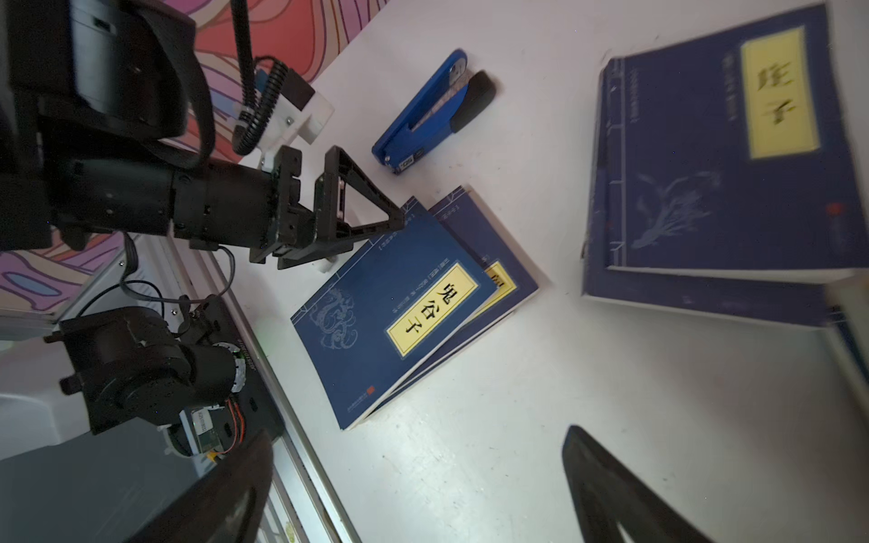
Is the blue stapler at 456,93 to your left, gripper-wise?
no
In this image, is the yellow title label at 454,287 less than 9.4 centimetres from the tips of the fingers?
no
How far do you have to raise or lower the gripper, in its own frame, to point straight at the blue stapler?
10.2 centimetres up
remaining TCP advance to the blue stapler?
33.5 centimetres
